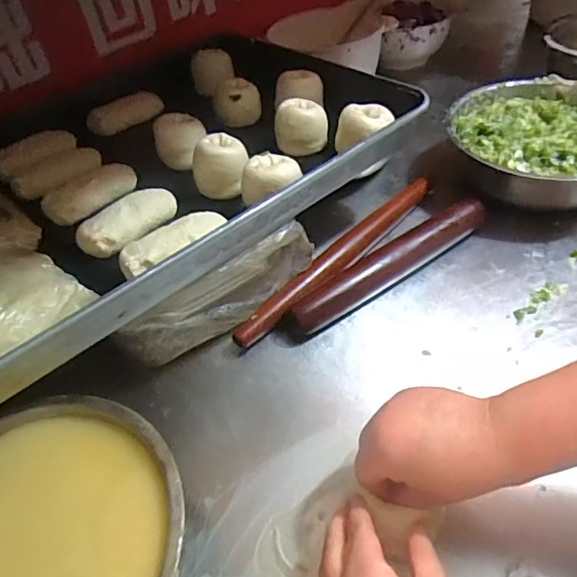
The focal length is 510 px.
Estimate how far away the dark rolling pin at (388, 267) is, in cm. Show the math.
Edge pixels: (295, 325), (483, 205)
Physical size: about 24.3 cm
Size in pixels = sqrt((483 - 295)^2 + (325 - 205)^2) = 223 px
Distance = focal length * physical size / size in pixels = 510 * 24.3 / 223 = 55.6 cm
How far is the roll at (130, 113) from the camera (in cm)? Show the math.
Edge pixels: (87, 128), (161, 98)
Physical size: about 10.4 cm
Size in pixels = sqrt((161 - 87)^2 + (128 - 98)^2) = 80 px
Distance = focal length * physical size / size in pixels = 510 * 10.4 / 80 = 66.3 cm
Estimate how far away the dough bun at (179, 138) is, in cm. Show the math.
Edge pixels: (179, 112), (179, 171)
Physical size: about 6.5 cm
Size in pixels = 171 - 112 = 59 px
Distance = focal length * physical size / size in pixels = 510 * 6.5 / 59 = 56.2 cm
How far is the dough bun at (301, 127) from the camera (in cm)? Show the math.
Edge pixels: (298, 97), (298, 157)
Physical size: about 6.7 cm
Size in pixels = 157 - 97 = 60 px
Distance = focal length * physical size / size in pixels = 510 * 6.7 / 60 = 57.0 cm
